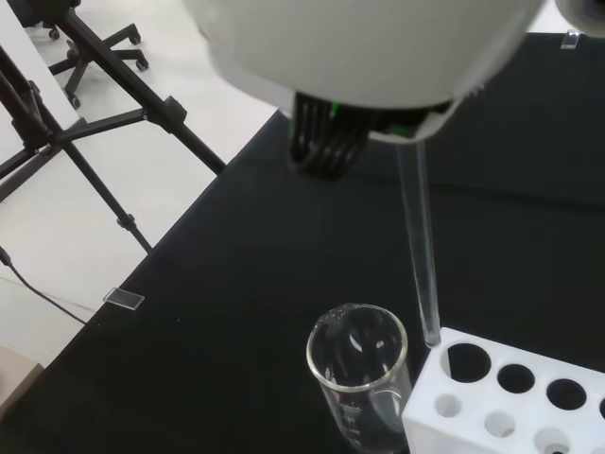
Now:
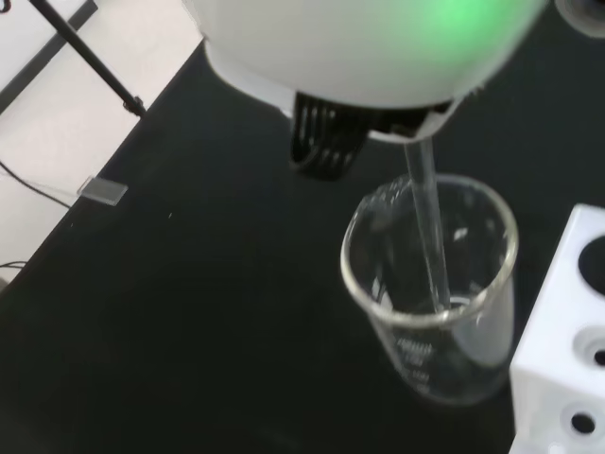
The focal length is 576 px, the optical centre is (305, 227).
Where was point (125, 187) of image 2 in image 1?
[142, 297]
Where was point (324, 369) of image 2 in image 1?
[290, 434]
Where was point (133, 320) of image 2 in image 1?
[148, 398]
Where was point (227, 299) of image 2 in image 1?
[220, 384]
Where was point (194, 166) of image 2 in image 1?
[197, 284]
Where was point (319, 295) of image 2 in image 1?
[288, 382]
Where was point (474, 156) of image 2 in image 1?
[397, 289]
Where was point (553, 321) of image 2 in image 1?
[425, 392]
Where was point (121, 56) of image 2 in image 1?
[106, 171]
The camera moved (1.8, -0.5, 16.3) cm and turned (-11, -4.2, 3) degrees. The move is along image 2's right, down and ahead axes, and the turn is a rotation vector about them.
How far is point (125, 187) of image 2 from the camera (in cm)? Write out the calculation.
In image 1: (142, 297)
Lens distortion: small
Corrected for the turn = (142, 297) rotated by (11, 4.2, -3) degrees = (189, 193)
Disparity in x = 189 - 125 = 64 px
Pixels from centre = 189 - 305 = -116 px
Depth = (focal length · move right - pixels from centre · move ahead) / disparity = (576 · 1.8 - (-116) · 16.3) / 64 = (1036.8 - (-1890.8)) / 64 = 2927.6 / 64 = 45.7 cm
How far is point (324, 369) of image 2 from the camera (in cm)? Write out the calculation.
In image 1: (290, 434)
Lens distortion: small
Corrected for the turn = (290, 434) rotated by (11, 4.2, -3) degrees = (340, 315)
Disparity in y = 315 - 369 = -54 px
Pixels from centre = 315 - 227 = 88 px
Depth = (focal length · move down - pixels from centre · move ahead) / disparity = (576 · (-0.5) - 88 · 16.3) / (-54) = (-288 - 1434.4) / (-54) = -1722.4 / (-54) = 31.9 cm
